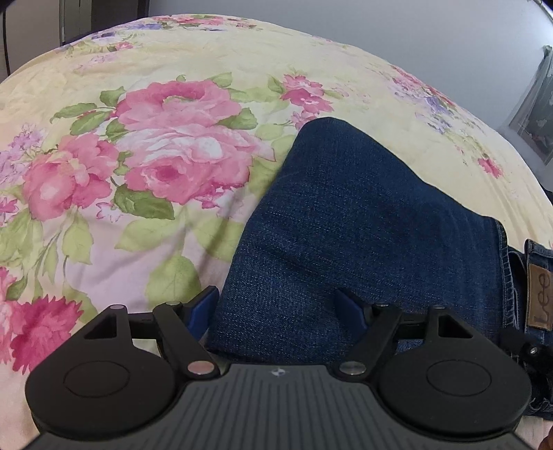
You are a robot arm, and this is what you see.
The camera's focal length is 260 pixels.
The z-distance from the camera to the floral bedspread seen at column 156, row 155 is 20.5 centimetres.
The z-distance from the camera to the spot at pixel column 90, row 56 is 31.8 centimetres.
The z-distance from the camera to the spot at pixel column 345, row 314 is 12.5 centimetres.
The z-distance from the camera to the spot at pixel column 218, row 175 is 20.5 centimetres.
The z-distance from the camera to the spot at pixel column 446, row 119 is 51.3 centimetres.
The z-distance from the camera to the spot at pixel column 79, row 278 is 12.8 centimetres.
